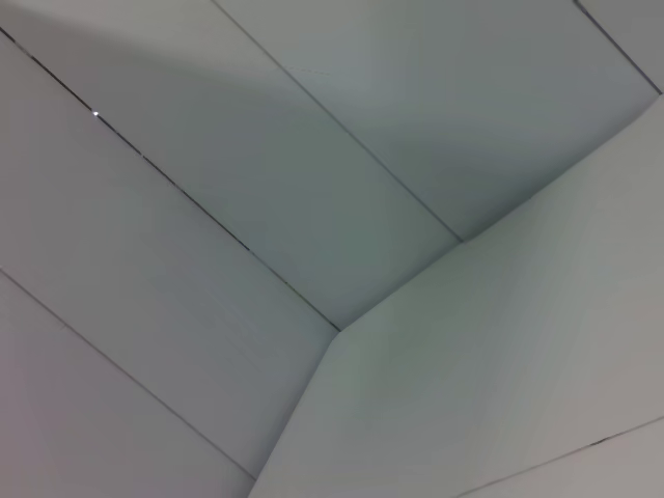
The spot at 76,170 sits 119.7 cm from the camera.
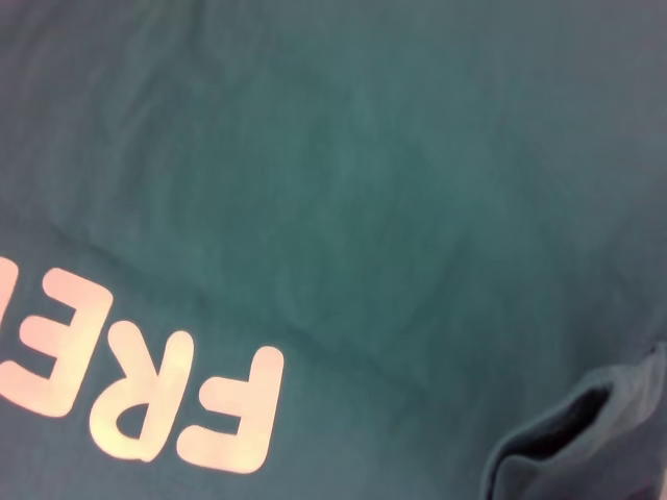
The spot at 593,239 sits 25.5 cm from the camera.
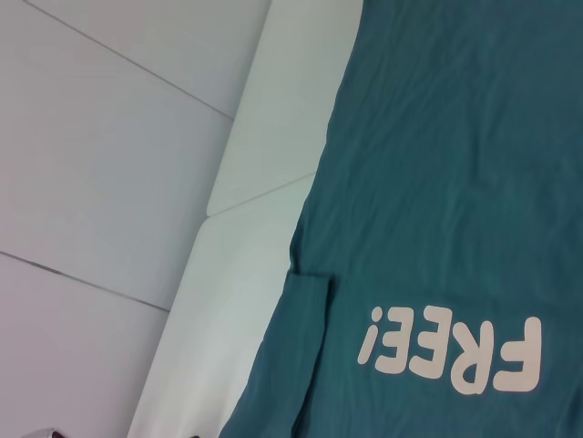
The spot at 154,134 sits 100.6 cm from the camera.
